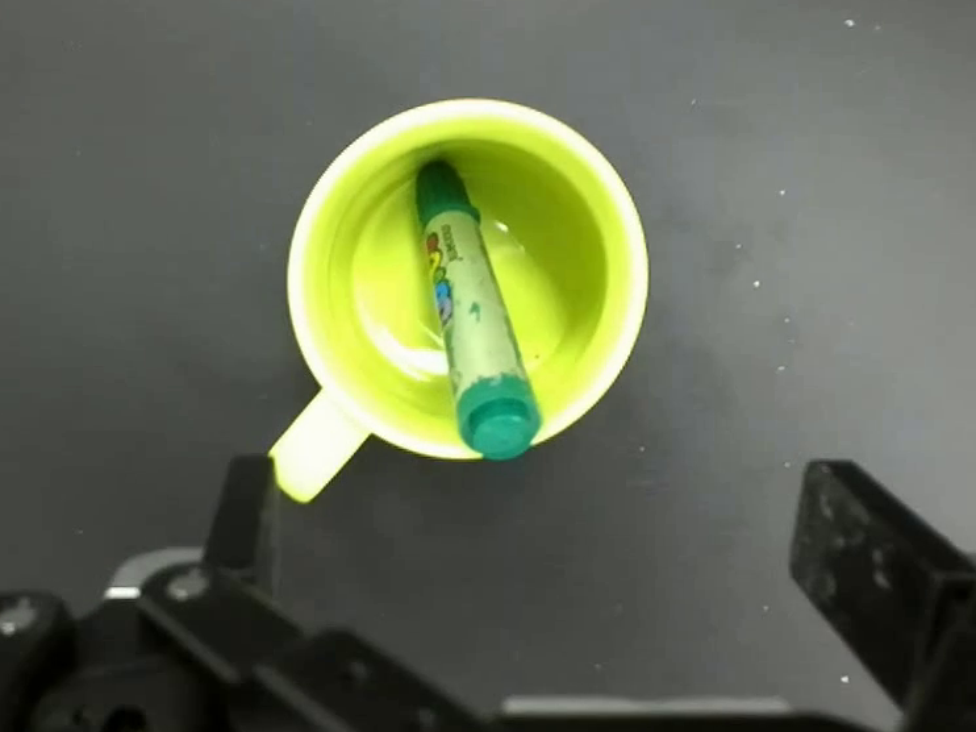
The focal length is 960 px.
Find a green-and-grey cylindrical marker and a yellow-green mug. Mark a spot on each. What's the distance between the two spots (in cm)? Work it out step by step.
Green-and-grey cylindrical marker: pixel (493, 399), depth: about 21.8 cm
Yellow-green mug: pixel (371, 244), depth: about 31.8 cm
Gap in the image plane: about 5.6 cm
Depth gap = 31.8 - 21.8 = 10.0 cm
Distance = sqrt(gap in the image plane^2 + depth gap^2) = sqrt(5.6^2 + 10.0^2) = 11.5 cm
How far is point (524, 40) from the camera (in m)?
0.316
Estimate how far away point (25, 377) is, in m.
0.346
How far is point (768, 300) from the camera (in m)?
0.318
